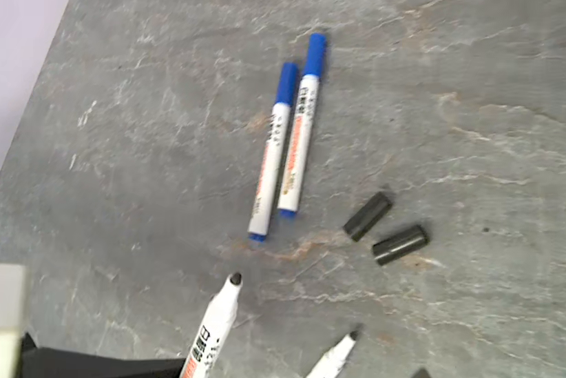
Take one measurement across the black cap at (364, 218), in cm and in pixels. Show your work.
Physical span ≈ 3.6 cm
Opposite edges: (349, 234), (388, 195)
Span in pixels = √((388 - 349)² + (234 - 195)²) = 55 px
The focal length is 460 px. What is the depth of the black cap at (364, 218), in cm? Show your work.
Distance from the camera = focal length × physical span / span in pixels = 460 × 3.6 / 55 = 30.1 cm
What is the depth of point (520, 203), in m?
0.270
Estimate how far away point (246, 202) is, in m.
0.386
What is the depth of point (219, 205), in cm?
40.1
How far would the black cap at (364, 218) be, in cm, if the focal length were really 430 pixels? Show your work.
Distance from the camera = focal length × physical span / span in pixels = 430 × 3.6 / 55 = 28.1 cm
